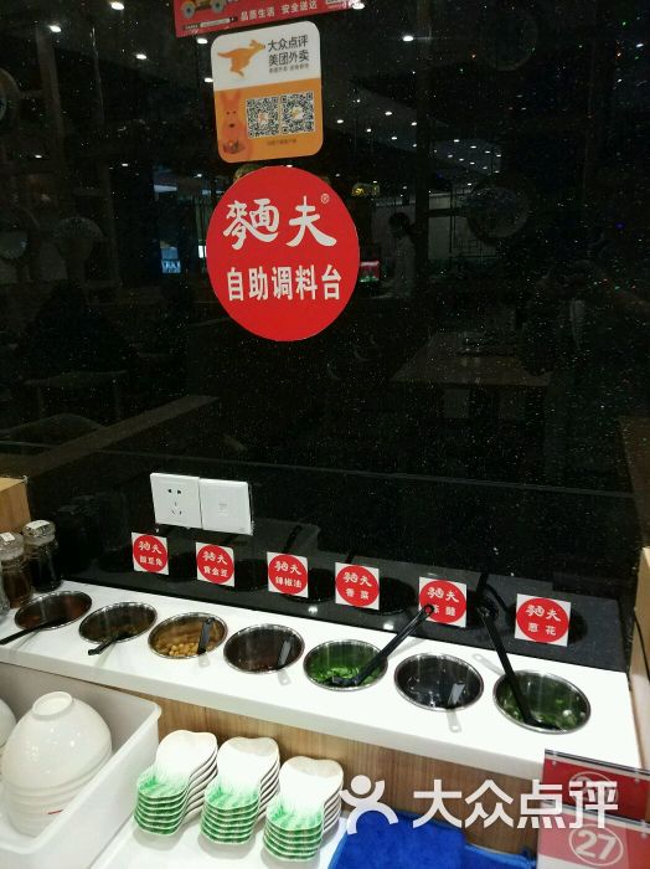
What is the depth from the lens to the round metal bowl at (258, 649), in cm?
87.0
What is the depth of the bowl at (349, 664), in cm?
83.1
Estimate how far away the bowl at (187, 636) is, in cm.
90.4
